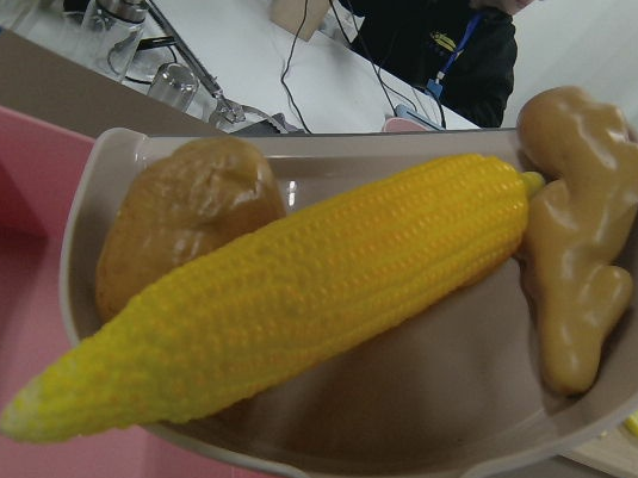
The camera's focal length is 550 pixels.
Query: When you look at this photo, can you tell me which of the two, the point at [160, 403] or the point at [582, 357], is positioned farther away from the camera that took it?
Result: The point at [582, 357] is the farther one.
Query: Estimate how far from the lens the point at [396, 92] is.
Result: About 1329 millimetres.
Query: Need depth of the point at [67, 453] from the camera.
Result: I'd say 339 millimetres.
Query: Please report the distance between the lens and the point at [278, 376].
Result: 149 millimetres.
